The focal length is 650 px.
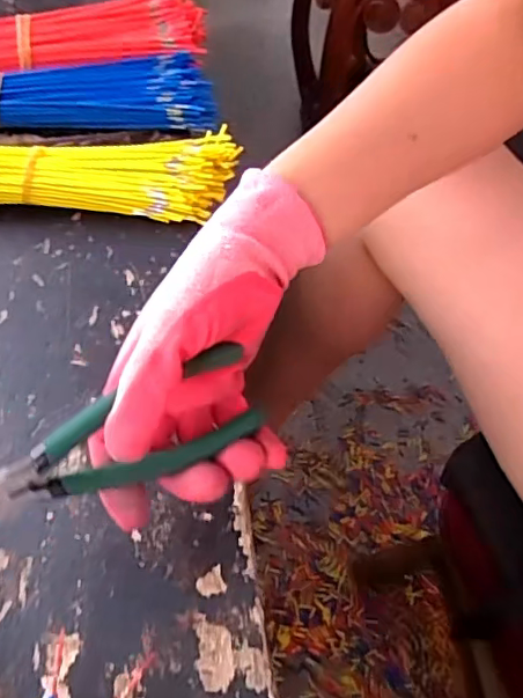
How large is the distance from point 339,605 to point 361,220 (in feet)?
2.156

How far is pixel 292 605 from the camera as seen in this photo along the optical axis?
862 millimetres

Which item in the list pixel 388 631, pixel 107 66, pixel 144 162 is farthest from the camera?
pixel 388 631

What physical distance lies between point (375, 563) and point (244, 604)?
0.593 m

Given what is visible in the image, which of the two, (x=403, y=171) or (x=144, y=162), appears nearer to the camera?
(x=403, y=171)

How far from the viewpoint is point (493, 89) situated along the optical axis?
1.074ft

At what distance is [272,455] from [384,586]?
2.084 feet

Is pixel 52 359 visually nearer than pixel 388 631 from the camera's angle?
Yes

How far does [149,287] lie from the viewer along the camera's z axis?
1.411 ft

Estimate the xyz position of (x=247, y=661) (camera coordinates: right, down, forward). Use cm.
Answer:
(-0.8, 14.8, 31.8)

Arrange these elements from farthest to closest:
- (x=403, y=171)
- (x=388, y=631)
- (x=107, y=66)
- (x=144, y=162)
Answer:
(x=388, y=631) → (x=107, y=66) → (x=144, y=162) → (x=403, y=171)

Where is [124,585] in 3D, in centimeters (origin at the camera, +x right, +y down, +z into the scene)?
(-7.1, 12.0, 33.7)

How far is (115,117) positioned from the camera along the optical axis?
1.625ft

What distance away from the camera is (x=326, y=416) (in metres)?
0.992

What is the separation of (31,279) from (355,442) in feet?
2.102

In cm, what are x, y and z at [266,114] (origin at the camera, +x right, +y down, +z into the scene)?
(0.9, -49.2, 133.6)

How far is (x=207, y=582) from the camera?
1.104ft

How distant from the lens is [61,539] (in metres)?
0.350

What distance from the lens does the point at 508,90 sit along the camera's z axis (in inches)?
13.08

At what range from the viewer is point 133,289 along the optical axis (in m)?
0.429

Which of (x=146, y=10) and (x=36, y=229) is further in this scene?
(x=146, y=10)

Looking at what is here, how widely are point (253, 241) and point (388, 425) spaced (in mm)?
738

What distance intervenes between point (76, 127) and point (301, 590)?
25.34 inches
